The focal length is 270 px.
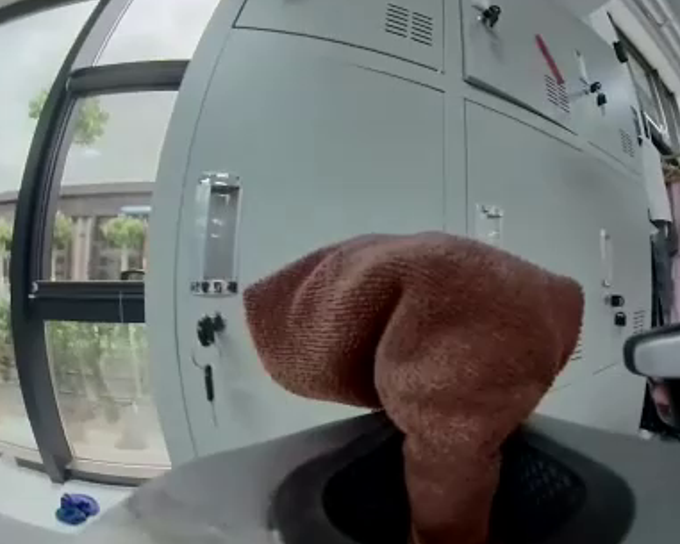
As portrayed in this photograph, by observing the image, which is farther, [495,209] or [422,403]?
[495,209]

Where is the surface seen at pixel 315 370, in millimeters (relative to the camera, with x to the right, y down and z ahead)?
(-8, 28, 77)

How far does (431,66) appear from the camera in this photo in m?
0.271

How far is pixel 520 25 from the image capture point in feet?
0.975

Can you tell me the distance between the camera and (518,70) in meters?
0.291

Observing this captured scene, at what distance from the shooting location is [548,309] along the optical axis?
2.21 inches

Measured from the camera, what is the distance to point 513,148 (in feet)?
0.938

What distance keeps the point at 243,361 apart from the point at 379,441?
20.0cm

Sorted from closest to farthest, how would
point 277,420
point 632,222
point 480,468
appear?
1. point 480,468
2. point 277,420
3. point 632,222

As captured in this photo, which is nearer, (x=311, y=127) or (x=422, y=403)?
(x=422, y=403)

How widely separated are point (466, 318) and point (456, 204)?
0.814 ft

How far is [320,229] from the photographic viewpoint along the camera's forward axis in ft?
0.825

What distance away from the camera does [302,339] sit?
0.081 meters

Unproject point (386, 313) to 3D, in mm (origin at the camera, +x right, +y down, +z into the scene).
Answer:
(12, 11, 70)

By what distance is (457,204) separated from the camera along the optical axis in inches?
10.72

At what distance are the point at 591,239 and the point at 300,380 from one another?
1.583ft

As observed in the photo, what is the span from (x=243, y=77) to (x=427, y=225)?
23.8cm

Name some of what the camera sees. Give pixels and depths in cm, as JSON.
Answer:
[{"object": "cloth", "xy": [422, 332], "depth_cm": 6.3}, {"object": "lockers", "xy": [311, 189], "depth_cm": 25.1}]
